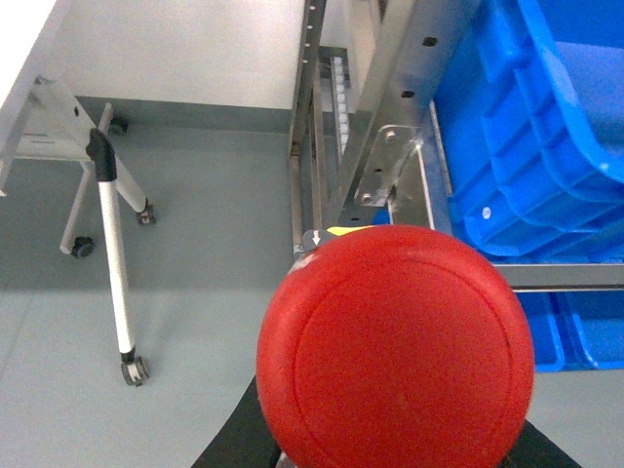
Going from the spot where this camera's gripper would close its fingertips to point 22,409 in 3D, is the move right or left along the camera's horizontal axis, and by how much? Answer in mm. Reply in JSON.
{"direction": "left", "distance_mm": 684}

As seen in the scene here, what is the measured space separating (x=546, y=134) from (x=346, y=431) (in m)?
0.26

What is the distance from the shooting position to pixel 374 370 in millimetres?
65

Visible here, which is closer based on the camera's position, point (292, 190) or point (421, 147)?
point (421, 147)

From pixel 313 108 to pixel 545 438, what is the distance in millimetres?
1029

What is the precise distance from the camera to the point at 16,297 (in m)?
1.00

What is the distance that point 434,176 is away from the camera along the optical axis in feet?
1.23

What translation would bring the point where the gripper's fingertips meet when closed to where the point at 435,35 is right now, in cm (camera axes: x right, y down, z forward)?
(7.4, -18.0, 18.9)

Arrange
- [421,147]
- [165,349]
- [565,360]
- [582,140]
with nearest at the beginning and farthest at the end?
[582,140], [421,147], [565,360], [165,349]

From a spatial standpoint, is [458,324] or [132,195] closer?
[458,324]

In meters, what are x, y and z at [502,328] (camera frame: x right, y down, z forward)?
(0.030, 0.013, 0.065)

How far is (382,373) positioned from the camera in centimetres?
6.5

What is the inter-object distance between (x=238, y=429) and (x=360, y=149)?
1.211 feet

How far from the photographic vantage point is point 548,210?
0.27 m

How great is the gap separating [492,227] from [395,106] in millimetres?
134

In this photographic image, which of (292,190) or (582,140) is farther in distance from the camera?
(292,190)

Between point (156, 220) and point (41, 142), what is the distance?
0.41 meters

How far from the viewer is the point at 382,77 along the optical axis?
33.1 cm

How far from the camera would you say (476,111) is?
0.34 meters

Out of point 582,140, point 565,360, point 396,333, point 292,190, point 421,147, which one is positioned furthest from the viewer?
point 292,190

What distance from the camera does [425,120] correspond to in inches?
15.03

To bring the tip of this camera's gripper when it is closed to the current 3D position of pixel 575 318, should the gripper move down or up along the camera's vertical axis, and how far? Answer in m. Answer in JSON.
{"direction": "down", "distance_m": 0.119}

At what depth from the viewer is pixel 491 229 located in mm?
325

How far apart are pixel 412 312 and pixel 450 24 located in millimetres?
298

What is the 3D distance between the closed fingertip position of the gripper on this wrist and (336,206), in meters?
0.42

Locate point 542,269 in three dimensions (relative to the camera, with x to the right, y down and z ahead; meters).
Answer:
(0.204, 0.020, 0.366)

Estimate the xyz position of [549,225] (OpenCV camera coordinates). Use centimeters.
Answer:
(16.6, -1.7, 29.0)
